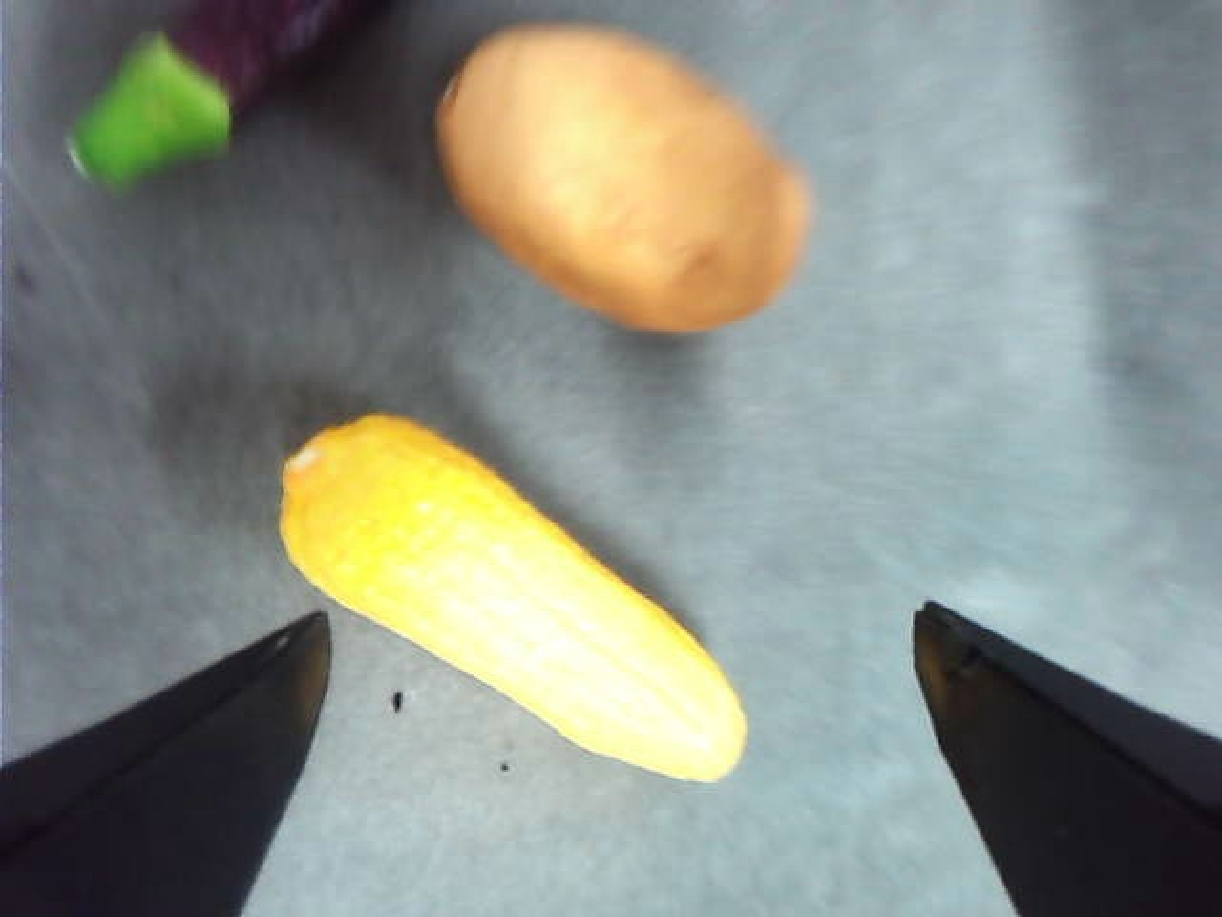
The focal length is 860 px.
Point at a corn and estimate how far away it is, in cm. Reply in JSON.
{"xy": [506, 595], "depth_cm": 18.6}
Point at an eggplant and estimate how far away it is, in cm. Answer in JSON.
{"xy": [189, 77], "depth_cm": 17.8}
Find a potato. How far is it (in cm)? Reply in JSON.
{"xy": [623, 174], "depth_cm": 18.5}
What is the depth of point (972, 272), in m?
0.31
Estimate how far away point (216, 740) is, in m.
0.10
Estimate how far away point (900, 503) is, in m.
0.29
